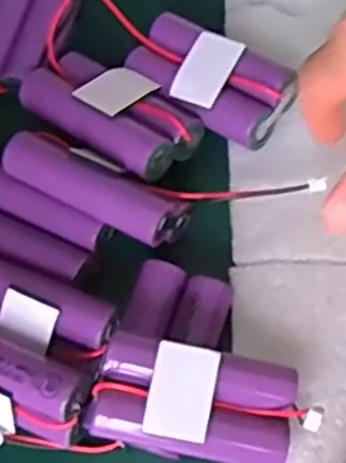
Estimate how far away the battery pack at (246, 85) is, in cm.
31.0
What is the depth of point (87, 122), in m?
0.30
